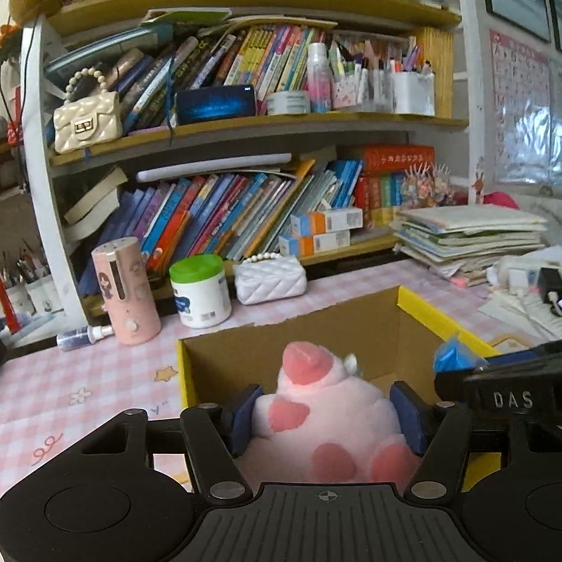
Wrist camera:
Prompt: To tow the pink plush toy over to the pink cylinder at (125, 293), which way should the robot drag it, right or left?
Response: left

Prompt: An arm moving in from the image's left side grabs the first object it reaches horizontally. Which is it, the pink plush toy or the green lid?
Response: the green lid

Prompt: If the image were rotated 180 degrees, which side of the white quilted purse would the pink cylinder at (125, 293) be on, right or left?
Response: right

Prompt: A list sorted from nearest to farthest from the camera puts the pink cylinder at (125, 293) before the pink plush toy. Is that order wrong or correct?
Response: wrong

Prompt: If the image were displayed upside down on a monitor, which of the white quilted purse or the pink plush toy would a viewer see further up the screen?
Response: the pink plush toy

